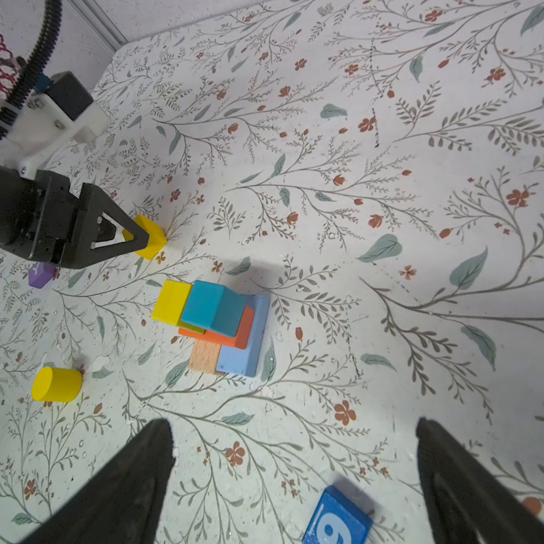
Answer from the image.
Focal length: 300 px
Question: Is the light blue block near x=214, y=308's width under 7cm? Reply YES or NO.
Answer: YES

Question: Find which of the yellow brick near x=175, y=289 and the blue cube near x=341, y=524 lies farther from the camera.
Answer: yellow brick

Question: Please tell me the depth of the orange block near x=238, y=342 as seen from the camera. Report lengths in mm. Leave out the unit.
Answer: 228

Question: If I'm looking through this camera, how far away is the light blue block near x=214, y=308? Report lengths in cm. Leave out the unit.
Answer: 20.6

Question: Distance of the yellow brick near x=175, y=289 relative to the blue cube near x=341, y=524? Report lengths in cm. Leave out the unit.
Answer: 17.5

